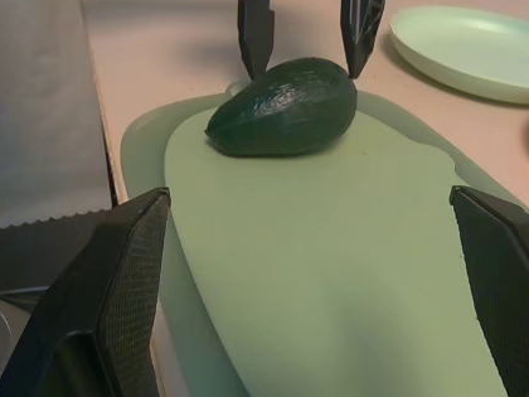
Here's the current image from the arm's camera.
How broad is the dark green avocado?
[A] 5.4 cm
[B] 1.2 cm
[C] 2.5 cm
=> [A] 5.4 cm
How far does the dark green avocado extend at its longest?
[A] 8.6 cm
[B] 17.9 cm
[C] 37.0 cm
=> [A] 8.6 cm
